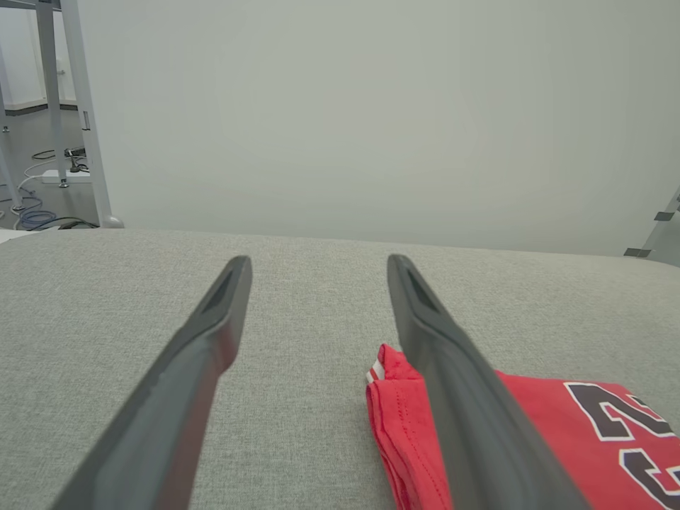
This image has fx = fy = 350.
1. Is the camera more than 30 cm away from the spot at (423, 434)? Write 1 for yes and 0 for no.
0
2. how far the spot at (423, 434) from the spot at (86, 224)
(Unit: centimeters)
That's roughly 122.7 cm.
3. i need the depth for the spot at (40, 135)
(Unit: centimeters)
That's 187.7 cm.
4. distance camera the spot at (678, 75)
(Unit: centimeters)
Approximately 63.2 cm.
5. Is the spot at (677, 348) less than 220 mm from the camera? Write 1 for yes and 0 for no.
0
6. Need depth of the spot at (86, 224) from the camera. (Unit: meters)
Maybe 1.045 m.
